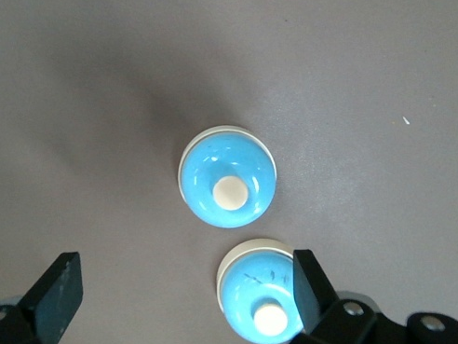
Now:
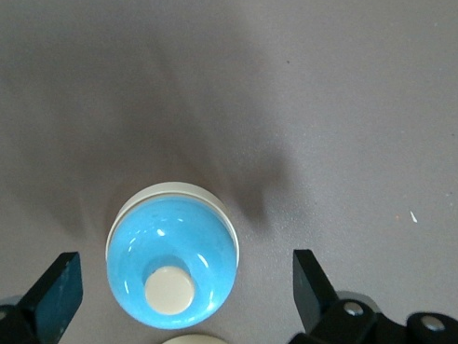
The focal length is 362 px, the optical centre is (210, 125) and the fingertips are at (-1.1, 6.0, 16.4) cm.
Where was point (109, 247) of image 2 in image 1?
[181, 177]
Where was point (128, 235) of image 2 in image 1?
[194, 163]
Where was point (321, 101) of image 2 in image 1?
[317, 44]
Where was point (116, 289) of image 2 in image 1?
[192, 204]
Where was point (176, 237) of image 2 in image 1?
[226, 158]
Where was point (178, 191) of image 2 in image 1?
[222, 130]
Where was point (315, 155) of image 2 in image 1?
[319, 86]
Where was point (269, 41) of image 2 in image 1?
[268, 7]
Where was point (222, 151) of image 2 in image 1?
[248, 96]
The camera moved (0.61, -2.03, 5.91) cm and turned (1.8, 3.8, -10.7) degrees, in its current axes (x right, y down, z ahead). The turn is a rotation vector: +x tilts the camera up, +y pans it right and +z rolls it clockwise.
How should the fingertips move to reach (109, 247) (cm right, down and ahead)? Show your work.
Same point in image 1: (181, 177)
Lens distortion: small
With the camera's turn undone = (181, 177) rotated by (-1.8, -3.8, 10.7) degrees = (146, 180)
Parallax in y = 180 - 247 = -67 px
Pixels from centre = 180 - 125 = 55 px
Depth = (focal length * move down - pixels from centre * move ahead) / parallax = (362 * (-2.03) - 55 * 5.91) / (-67) = (-734.86 - 325.05) / (-67) = -1059.91 / (-67) = 15.8 cm
Right of the camera = (x - centre x) * depth / focal length = (109 - 210) * 15.8 / 362 = -4.4 cm
Down from the camera = (y - centre y) * depth / focal length = (247 - 125) * 15.8 / 362 = 5.3 cm
From the fingertips = (right, down, depth) - fingertips = (-4.4, 5.3, 15.8) - (-1.1, 6.0, 16.4) = (-3.3, -0.7, -0.6) cm
Between the fingers? maybe
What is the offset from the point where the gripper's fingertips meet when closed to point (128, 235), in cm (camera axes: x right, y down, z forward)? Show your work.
Same point in image 1: (194, 163)
Lens distortion: small
With the camera's turn undone = (194, 163) rotated by (-1.8, -3.8, 10.7) degrees = (162, 169)
Parallax in y = 169 - 235 = -66 px
Pixels from centre = 169 - 125 = 44 px
Depth = (focal length * move down - pixels from centre * move ahead) / parallax = (362 * (-2.03) - 44 * 5.91) / (-66) = (-734.86 - 260.04) / (-66) = -994.9 / (-66) = 15.1 cm
Right of the camera = (x - centre x) * depth / focal length = (128 - 210) * 15.1 / 362 = -3.4 cm
Down from the camera = (y - centre y) * depth / focal length = (235 - 125) * 15.1 / 362 = 4.6 cm
From the fingertips = (right, down, depth) - fingertips = (-3.4, 4.6, 15.1) - (-1.1, 6.0, 16.4) = (-2.3, -1.4, -1.3) cm
Between the fingers? maybe
